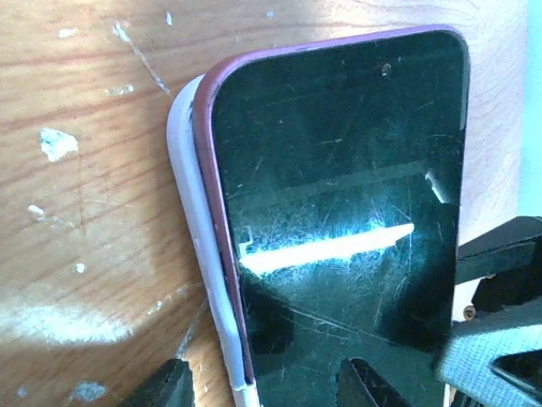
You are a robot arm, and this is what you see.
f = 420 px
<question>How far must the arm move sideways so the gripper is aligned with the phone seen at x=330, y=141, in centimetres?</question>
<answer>The left/right gap between the gripper fingers and the phone seen at x=330, y=141 measures 1.4 cm right.</answer>
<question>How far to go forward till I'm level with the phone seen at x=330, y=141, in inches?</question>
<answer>The along-axis distance from the fingertips to the phone seen at x=330, y=141 works out to 0.7 in.</answer>
